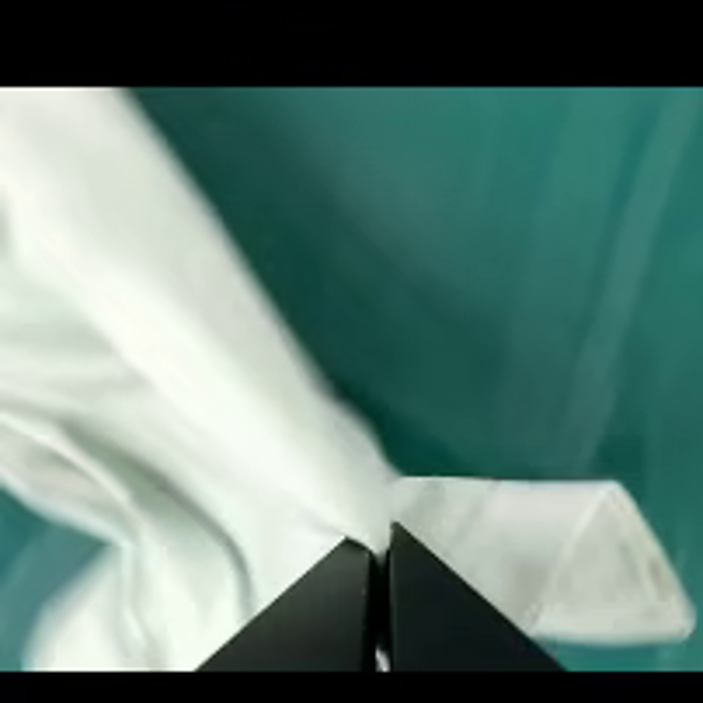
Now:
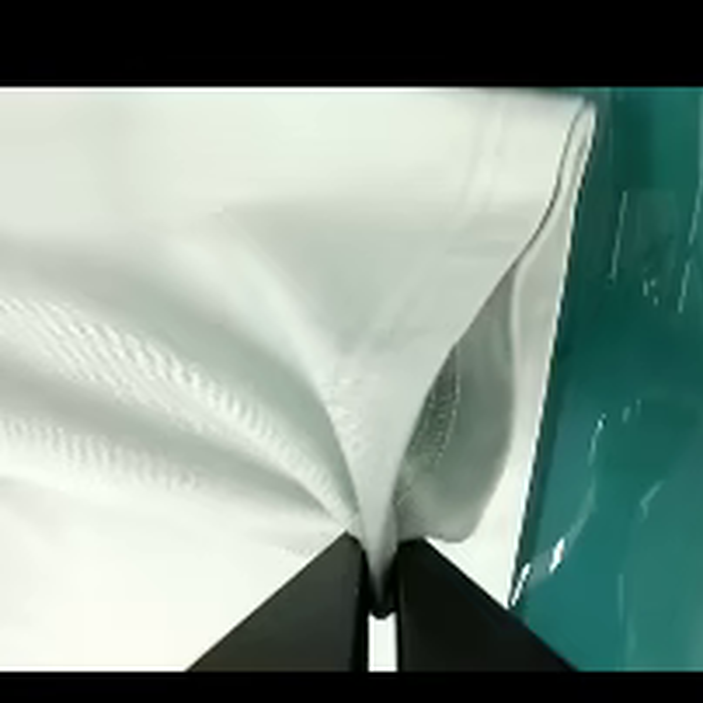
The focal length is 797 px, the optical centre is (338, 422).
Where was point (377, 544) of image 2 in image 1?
moved
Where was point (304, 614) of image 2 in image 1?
on the gripper
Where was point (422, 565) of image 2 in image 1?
on the gripper
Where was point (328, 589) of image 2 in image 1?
on the gripper
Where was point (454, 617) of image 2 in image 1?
on the gripper
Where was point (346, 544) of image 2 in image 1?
on the gripper
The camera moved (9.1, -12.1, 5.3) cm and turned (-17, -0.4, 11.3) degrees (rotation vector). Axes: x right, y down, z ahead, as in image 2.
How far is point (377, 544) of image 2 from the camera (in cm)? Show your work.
Match in image 1: it moved, so can't triangulate
Depth ≈ 16.2 cm
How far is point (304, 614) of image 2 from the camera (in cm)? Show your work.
Match in image 1: it moves with the camera, so can't triangulate
Depth ≈ 12.1 cm
